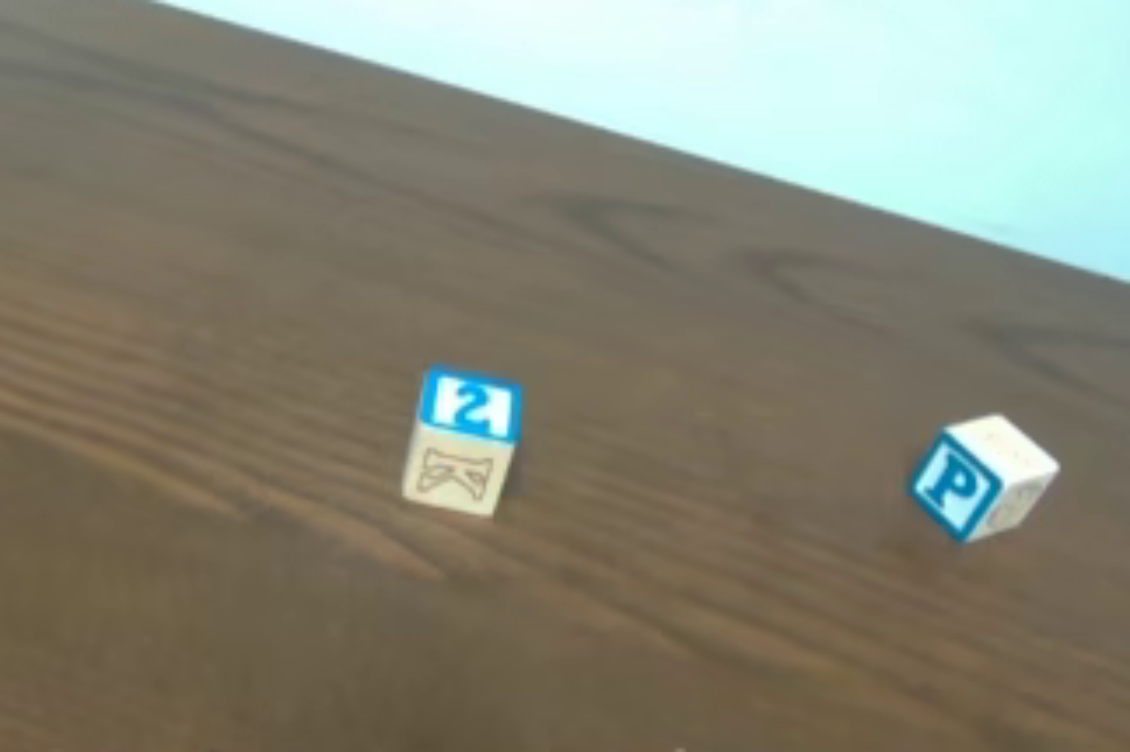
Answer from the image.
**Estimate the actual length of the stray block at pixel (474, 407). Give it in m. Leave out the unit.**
0.041

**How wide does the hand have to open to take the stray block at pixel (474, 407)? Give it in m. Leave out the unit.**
0.029

